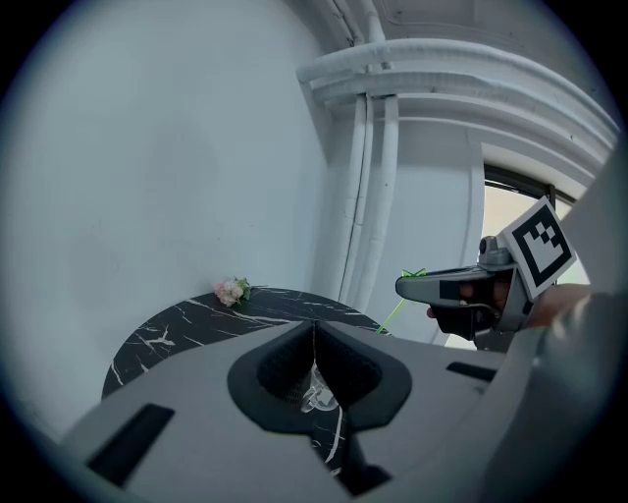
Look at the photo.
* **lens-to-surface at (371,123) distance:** 0.778m.
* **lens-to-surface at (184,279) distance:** 0.466m.
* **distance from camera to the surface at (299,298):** 0.686m.
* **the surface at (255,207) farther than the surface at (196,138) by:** 0.319m.
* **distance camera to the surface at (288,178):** 0.848m.
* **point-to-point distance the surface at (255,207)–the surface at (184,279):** 0.454m.
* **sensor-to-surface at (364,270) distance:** 0.864m.
